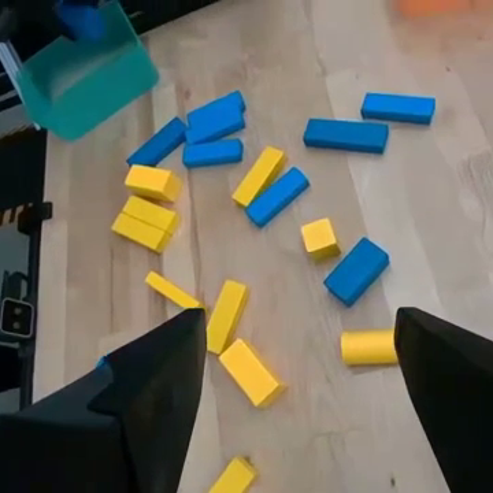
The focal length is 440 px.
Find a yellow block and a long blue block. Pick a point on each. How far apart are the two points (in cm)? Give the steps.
Yellow block: at (270, 162), depth: about 50.8 cm
Long blue block: at (264, 207), depth: about 49.0 cm
Gap across the image: about 5.4 cm
Depth gap = 50.8 - 49.0 = 1.8 cm
Distance = sqrt(gap across the image^2 + depth gap^2) = sqrt(5.4^2 + 1.8^2) = 5.7 cm
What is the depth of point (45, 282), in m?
0.572
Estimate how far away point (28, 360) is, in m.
0.536
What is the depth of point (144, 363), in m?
0.073
